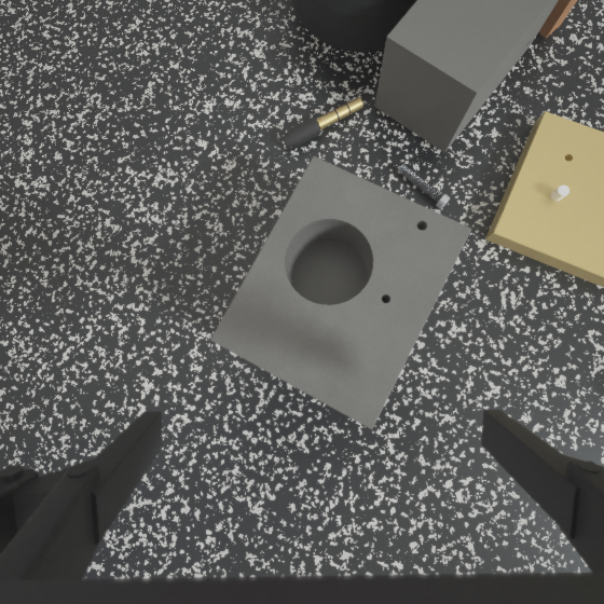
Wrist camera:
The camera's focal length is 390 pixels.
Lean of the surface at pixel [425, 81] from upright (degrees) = 0 degrees
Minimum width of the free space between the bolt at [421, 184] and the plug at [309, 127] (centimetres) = 4 cm
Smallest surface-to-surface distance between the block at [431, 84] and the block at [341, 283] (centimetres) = 5 cm
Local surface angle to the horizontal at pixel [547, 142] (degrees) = 0 degrees
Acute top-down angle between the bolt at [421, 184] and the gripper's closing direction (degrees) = 43 degrees
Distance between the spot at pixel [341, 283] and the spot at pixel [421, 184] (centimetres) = 7 cm
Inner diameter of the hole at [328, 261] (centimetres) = 4 cm
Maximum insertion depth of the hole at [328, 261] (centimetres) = 3 cm
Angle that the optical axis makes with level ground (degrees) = 80 degrees
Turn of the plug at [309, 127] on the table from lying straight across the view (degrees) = 28 degrees
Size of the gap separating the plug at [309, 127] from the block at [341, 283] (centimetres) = 3 cm
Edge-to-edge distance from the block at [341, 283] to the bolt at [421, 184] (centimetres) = 2 cm
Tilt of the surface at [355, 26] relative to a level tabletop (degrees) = 88 degrees
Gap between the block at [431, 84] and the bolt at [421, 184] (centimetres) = 2 cm
